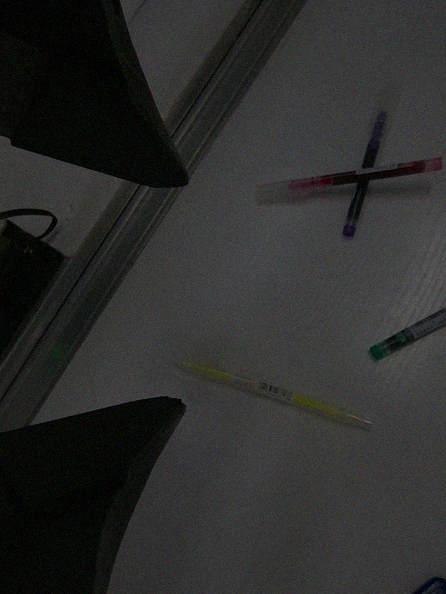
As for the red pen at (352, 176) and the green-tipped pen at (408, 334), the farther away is the red pen.
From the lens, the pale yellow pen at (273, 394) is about 26.0 cm away.
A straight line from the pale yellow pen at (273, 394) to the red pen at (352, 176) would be 17.8 cm long.
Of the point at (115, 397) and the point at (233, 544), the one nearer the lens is the point at (233, 544).
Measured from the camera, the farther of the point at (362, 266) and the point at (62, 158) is the point at (362, 266).
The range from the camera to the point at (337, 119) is 31.9 cm.
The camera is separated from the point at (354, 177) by 28.2 cm.
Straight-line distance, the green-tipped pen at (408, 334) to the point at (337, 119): 20.0 cm.
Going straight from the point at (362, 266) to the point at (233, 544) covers 21.6 cm.
